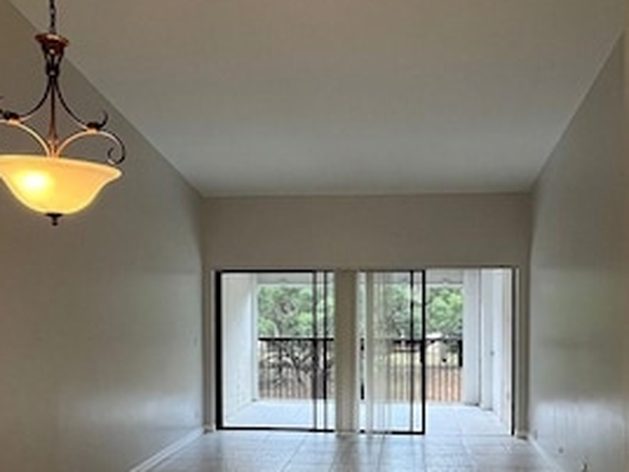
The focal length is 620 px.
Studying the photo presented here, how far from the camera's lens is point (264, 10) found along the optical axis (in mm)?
3754

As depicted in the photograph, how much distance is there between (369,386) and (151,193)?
134 inches

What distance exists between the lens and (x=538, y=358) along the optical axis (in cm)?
626

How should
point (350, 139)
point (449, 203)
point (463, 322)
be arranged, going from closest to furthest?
point (350, 139)
point (449, 203)
point (463, 322)

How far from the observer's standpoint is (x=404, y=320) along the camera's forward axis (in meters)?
7.55

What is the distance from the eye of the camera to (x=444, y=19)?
3.73 meters

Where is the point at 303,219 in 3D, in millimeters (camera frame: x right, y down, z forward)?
(-100, -138, 7616)

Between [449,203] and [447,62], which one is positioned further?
[449,203]

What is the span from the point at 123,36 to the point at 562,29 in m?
2.67

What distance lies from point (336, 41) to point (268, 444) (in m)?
4.44

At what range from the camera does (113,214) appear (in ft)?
16.9

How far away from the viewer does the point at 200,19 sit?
3.90 metres

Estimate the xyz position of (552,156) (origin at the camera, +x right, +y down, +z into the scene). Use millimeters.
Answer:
(2241, -700, 5789)

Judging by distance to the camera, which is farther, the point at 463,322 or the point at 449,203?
the point at 463,322

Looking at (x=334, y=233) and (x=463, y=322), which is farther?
(x=463, y=322)

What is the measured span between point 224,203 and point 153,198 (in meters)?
1.81

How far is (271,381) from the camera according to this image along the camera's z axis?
9068 millimetres

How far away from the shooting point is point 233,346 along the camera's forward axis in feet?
28.7

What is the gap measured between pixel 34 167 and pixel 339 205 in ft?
18.8

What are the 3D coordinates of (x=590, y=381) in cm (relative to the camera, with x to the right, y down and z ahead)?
(193, 103, 408)

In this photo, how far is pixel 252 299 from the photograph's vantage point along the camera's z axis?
9.52 m

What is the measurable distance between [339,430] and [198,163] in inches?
139

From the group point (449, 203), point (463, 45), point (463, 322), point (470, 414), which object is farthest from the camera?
point (463, 322)
